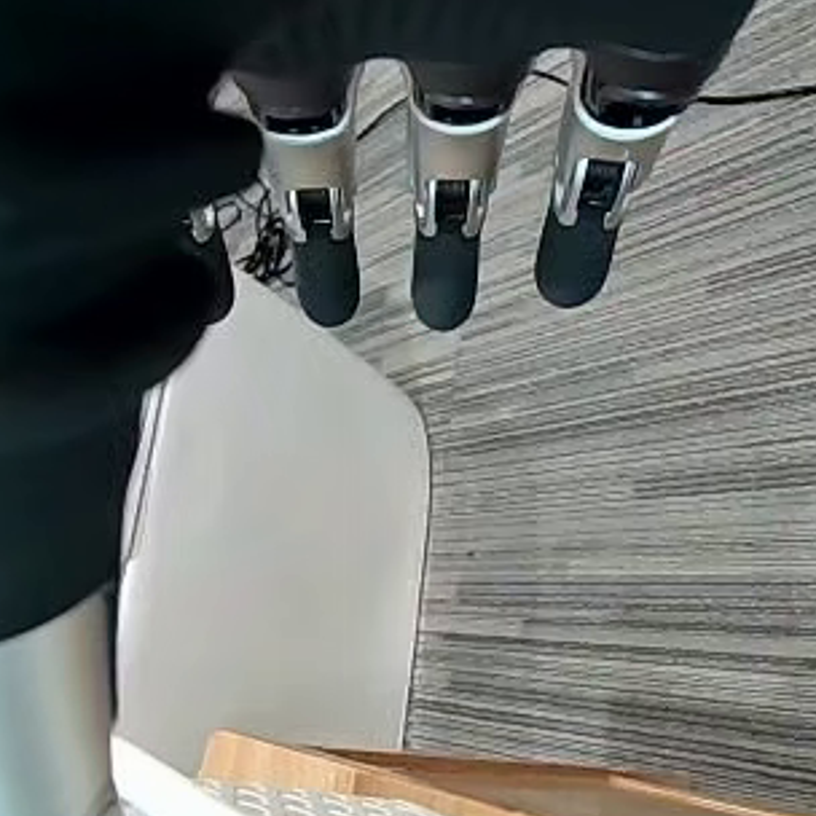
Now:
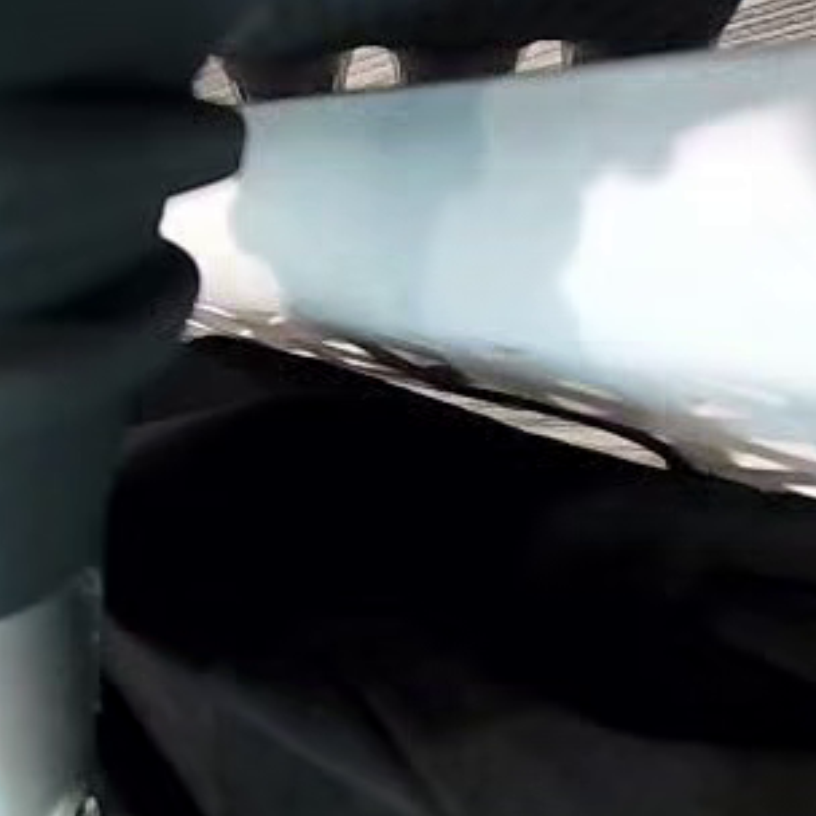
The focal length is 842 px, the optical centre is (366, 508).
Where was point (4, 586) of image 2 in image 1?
on the gripper
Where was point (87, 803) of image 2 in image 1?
on the gripper
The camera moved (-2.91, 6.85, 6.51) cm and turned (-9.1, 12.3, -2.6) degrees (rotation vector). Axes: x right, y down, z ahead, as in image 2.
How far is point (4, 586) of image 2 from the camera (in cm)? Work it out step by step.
Same point in image 1: it moves with the camera, so can't triangulate
Depth ≈ 5.3 cm
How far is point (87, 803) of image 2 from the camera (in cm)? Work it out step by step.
Same point in image 1: it moves with the camera, so can't triangulate
Depth ≈ 6.9 cm
